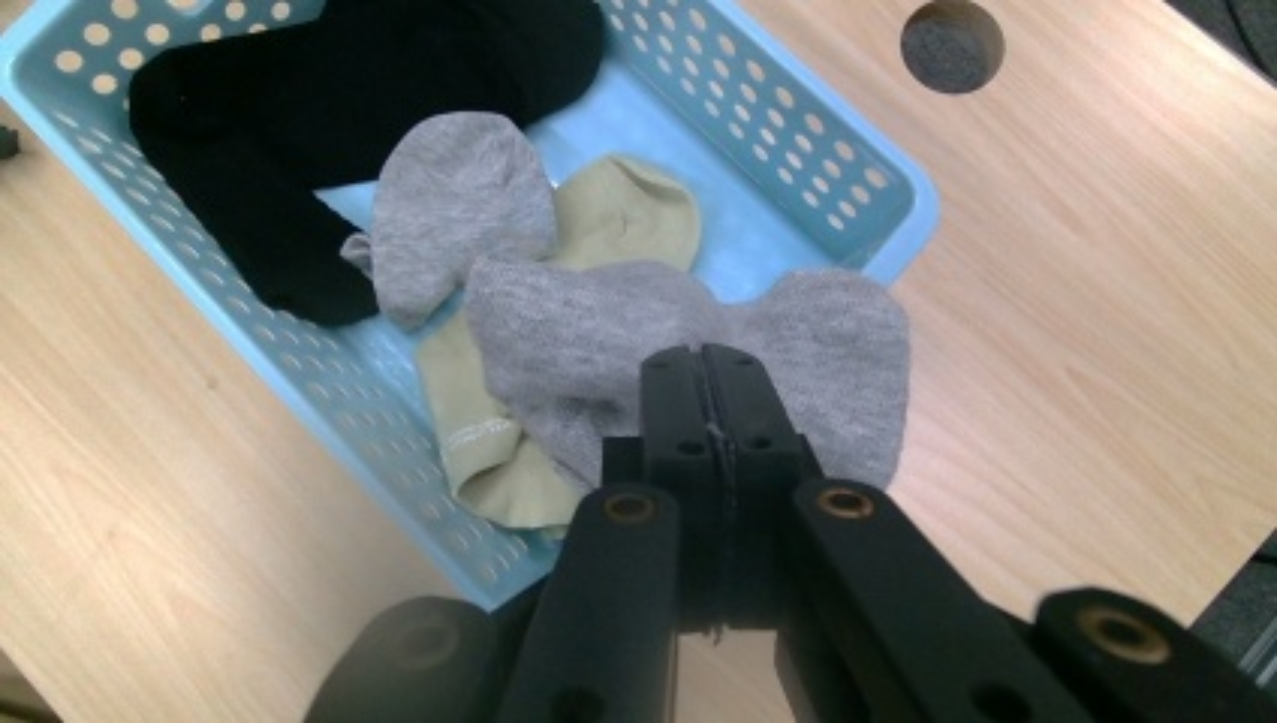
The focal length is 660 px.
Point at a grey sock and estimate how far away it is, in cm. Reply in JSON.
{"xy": [462, 203], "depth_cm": 28.4}
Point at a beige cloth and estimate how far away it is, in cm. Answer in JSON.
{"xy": [627, 215], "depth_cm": 30.2}
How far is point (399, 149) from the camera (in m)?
0.298
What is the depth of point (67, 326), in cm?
31.6
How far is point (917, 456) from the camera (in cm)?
29.7
